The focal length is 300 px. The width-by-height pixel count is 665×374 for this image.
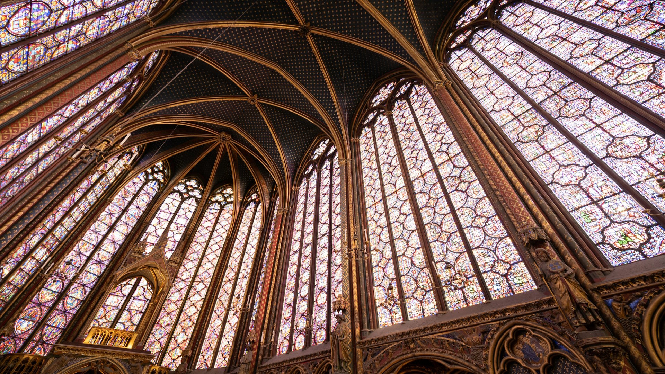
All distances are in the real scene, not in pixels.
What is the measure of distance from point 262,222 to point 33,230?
7714mm

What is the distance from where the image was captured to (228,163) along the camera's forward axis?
17062mm

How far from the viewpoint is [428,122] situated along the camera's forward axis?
29.9ft

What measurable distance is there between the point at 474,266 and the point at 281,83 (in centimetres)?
1038

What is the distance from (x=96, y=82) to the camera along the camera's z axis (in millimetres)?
7500

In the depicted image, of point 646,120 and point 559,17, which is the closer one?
point 646,120

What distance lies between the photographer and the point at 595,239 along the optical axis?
457cm

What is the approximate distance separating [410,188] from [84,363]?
440 inches

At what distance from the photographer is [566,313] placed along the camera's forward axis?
3.98m

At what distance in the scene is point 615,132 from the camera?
507cm

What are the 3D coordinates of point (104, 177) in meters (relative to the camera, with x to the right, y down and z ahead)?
(-9.50, -0.40, 12.64)

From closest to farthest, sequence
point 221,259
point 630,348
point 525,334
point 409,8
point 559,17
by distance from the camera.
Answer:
1. point 630,348
2. point 525,334
3. point 559,17
4. point 409,8
5. point 221,259

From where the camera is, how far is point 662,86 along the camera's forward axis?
4.90 m

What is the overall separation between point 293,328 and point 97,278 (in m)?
8.24

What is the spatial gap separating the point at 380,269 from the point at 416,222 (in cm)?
148

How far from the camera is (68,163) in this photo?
9.79m

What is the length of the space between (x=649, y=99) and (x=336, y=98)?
9155 mm

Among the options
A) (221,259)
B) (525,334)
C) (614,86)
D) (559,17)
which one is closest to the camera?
(525,334)

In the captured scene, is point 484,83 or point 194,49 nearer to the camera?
point 484,83

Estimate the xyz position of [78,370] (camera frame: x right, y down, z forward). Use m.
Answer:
(-7.73, 5.56, 9.22)

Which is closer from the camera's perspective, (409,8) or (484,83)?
(484,83)

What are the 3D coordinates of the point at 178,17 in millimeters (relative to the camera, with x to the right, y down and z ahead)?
(-4807, -5271, 9453)

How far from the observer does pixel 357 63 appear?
40.0ft
